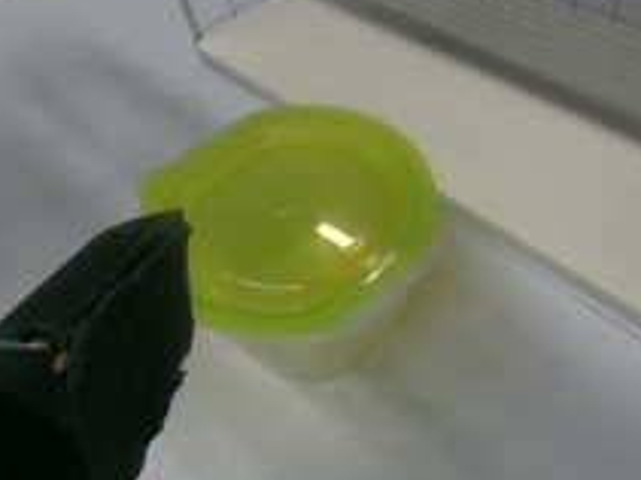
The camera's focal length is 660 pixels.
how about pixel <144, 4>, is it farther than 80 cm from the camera no
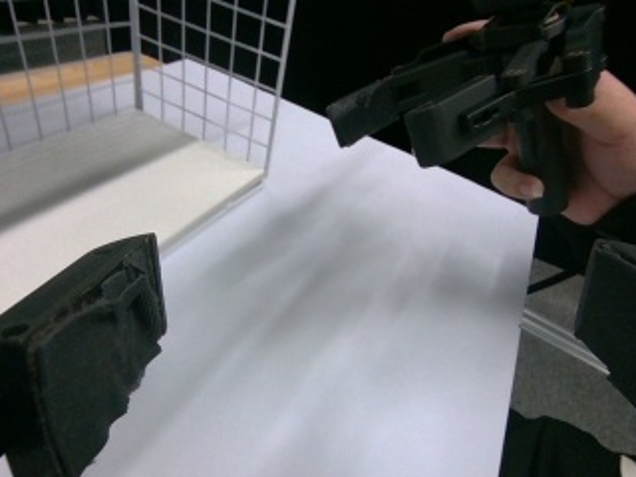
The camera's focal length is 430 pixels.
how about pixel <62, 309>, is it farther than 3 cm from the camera yes
